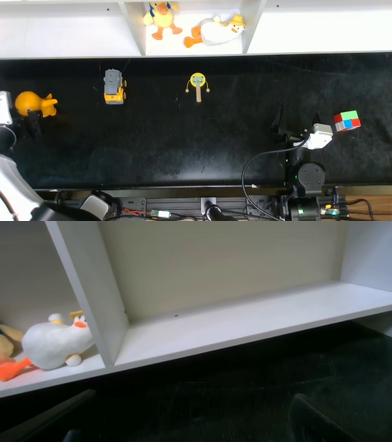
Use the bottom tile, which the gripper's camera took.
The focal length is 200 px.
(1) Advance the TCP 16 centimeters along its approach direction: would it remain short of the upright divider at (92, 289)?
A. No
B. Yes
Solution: B.
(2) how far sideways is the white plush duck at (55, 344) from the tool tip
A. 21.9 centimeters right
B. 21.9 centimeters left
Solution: B.
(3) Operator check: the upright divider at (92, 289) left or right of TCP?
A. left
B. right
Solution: A.
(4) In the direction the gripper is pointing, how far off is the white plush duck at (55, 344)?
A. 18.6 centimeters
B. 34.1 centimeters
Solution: A.
